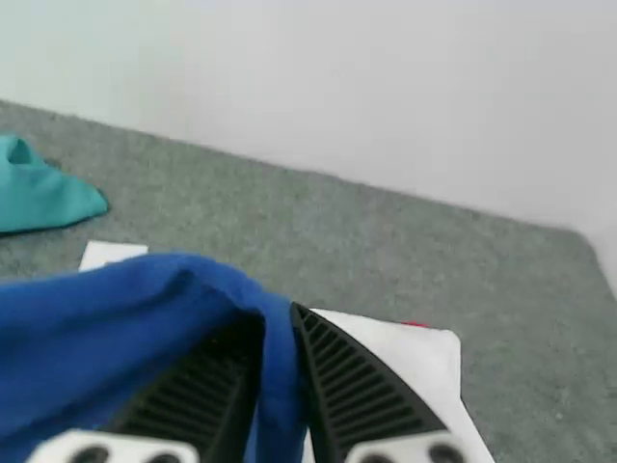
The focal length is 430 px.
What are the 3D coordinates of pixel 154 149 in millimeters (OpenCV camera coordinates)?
(-189, -95, 503)

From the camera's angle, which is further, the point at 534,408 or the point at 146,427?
the point at 534,408

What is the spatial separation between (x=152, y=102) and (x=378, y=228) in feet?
1.005

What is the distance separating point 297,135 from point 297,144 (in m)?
0.013

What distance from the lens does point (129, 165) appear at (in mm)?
480

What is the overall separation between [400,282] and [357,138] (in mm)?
191

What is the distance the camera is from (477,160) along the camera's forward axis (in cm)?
56.4

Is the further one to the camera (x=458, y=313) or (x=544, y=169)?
(x=544, y=169)

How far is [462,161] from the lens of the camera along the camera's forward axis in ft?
1.858

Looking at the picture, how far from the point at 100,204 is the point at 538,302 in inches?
19.26

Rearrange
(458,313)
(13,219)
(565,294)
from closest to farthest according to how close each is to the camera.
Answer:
(13,219), (458,313), (565,294)

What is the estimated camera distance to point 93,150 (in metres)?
0.479

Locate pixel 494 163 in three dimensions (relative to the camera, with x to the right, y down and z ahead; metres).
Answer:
(0.228, -0.089, 0.565)

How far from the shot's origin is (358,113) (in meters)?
0.517

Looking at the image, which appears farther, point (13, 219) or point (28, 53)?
point (28, 53)

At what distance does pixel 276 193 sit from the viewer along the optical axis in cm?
50.9

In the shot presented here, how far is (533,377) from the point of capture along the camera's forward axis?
439mm

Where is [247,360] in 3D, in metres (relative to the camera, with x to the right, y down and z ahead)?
(-0.017, 0.031, 0.105)

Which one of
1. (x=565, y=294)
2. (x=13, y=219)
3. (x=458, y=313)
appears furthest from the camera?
(x=565, y=294)

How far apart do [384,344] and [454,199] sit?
345 millimetres

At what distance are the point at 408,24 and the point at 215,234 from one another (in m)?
0.288

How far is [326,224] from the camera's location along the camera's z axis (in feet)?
1.637

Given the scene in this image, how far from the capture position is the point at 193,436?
8.0 centimetres
